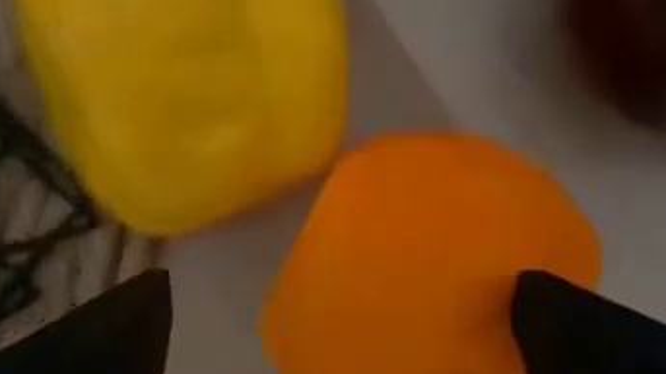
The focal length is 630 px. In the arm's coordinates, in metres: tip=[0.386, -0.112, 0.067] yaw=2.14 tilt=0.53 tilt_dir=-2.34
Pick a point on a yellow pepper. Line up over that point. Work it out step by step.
Yellow pepper: pixel (189, 26)
Where the gripper would land: (357, 305)
Error right in the picture ~ -0.030 m
Error up in the picture ~ 0.053 m
Picture right, in the arm's axes = (cos(yaw), sin(yaw)) = (cos(2.14), sin(2.14)) = (-0.539, 0.842)
Picture up, in the arm's axes = (-sin(yaw), cos(yaw)) = (-0.842, -0.539)
Move = error right * picture right + error up * picture up = -0.030 * (-0.539, 0.842) + 0.053 * (-0.842, -0.539) = (-0.028, -0.054) m
Target = tip + move = (0.386, -0.112) + (-0.028, -0.054) = (0.358, -0.166) m
Length of the move = sqrt((-0.028)**2 + (-0.054)**2) = 0.061 m
Lined up to begin with (within 0.02 m)? 0.061 >= 0.02, so no
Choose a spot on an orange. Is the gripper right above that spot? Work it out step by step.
Orange: pixel (428, 307)
Where the gripper would land: (357, 305)
Error right in the picture ~ 0.013 m
Error up in the picture ~ 0.000 m
Picture right, in the arm's axes = (cos(yaw), sin(yaw)) = (cos(2.14), sin(2.14)) = (-0.539, 0.842)
Picture up, in the arm's axes = (-sin(yaw), cos(yaw)) = (-0.842, -0.539)
Move = error right * picture right + error up * picture up = 0.013 * (-0.539, 0.842) + 0.000 * (-0.842, -0.539) = (-0.007, 0.011) m
Target = tip + move = (0.386, -0.112) + (-0.007, 0.011) = (0.379, -0.101) m
Length of the move = sqrt((-0.007)**2 + 0.011**2) = 0.013 m
Lined up (within 0.02 m)? 0.013 < 0.02, so yes
